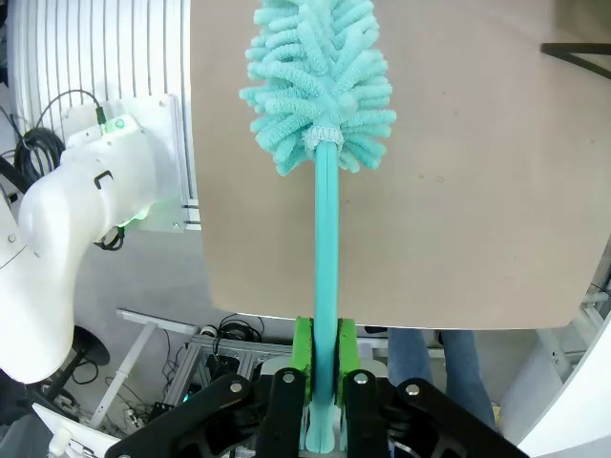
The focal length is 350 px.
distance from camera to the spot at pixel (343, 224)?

Roughly 39.9 cm.

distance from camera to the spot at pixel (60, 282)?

Roughly 29.4 cm.

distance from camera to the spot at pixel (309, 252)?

Roughly 42.3 cm.

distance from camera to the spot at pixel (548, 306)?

Roughly 39.6 cm.

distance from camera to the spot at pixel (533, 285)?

Roughly 38.7 cm.

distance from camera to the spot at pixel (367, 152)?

Roughly 16.5 cm.

